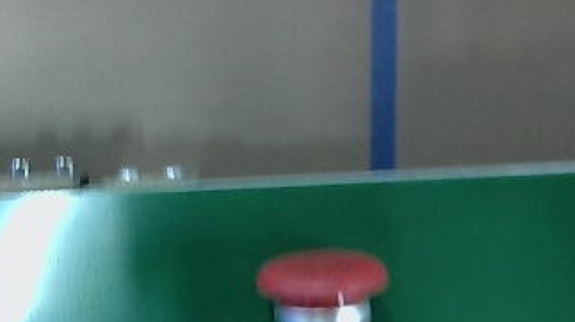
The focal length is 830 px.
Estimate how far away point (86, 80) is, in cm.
33.0
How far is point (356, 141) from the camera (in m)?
0.331
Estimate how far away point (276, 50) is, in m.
0.326
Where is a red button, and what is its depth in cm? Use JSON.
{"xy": [330, 276], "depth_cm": 26.2}
